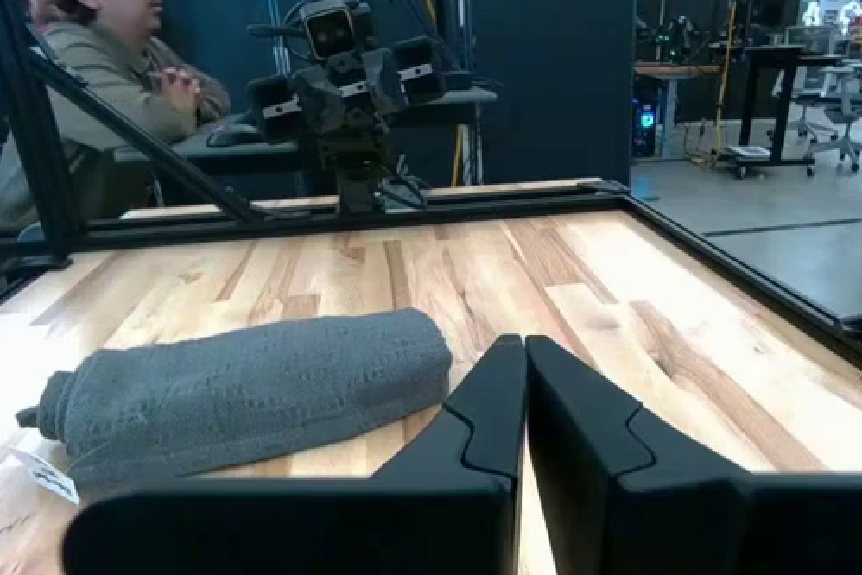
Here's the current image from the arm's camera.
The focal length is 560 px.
depth from camera for the cloth at (253, 394)
(Unit: millimetres) No need to be exact.
342 millimeters
Give an estimate of the overall length of the cloth at (253, 394). (Unit: millimetres) No need to be exact.
242 millimeters
